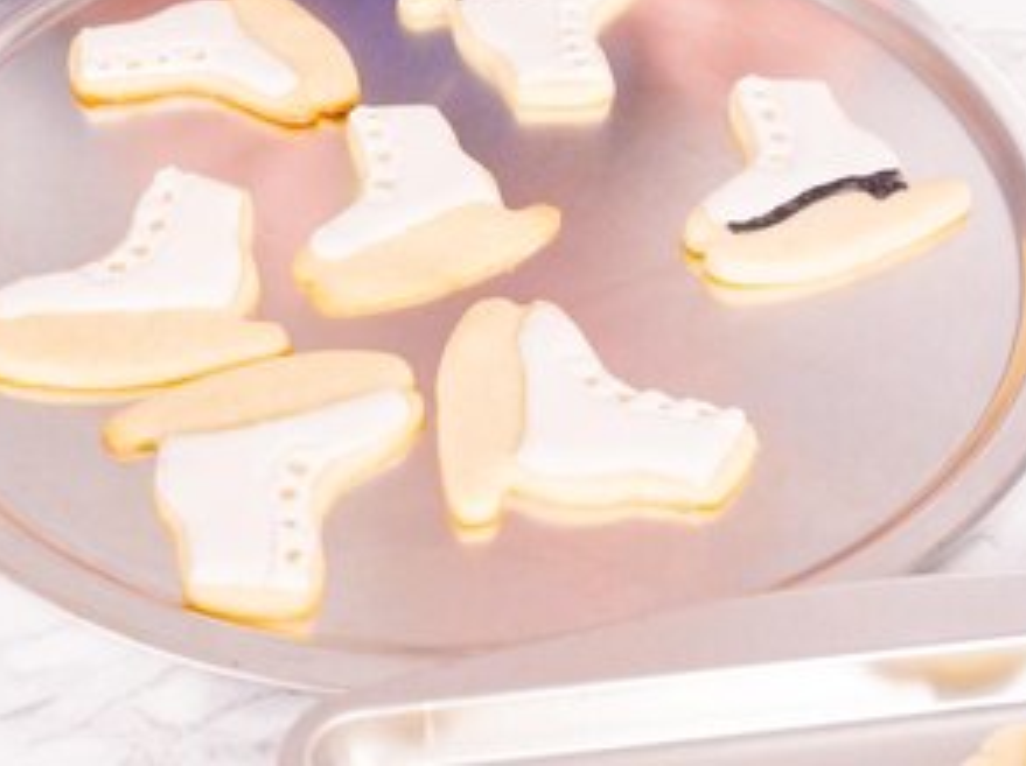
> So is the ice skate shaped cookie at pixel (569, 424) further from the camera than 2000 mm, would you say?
No
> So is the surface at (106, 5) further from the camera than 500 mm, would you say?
Yes
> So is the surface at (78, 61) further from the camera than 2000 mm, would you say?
No
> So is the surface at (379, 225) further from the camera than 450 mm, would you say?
Yes
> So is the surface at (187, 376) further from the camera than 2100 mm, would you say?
No
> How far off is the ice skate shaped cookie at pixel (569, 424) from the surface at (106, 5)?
Straight line: 9.8 in.
